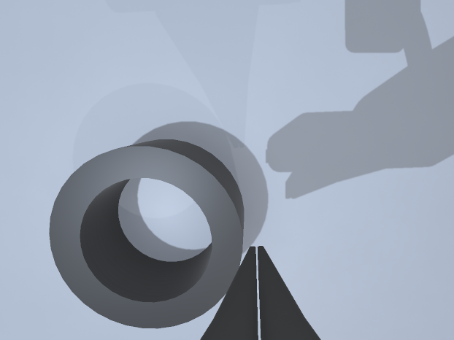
Along the approach axis only, how far from the fingertips to the roll of tape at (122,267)? -> roughly 4.2 cm
side-to-side offset of the roll of tape from fingertips -> left: 8.9 cm
Before grasping the surface at (200,198), what lateral and vertical alignment move is needed? -> left: 3.1 cm; up: 2.4 cm
Q: how far are the fingertips from the surface at (39,85)? -> roughly 18.7 cm
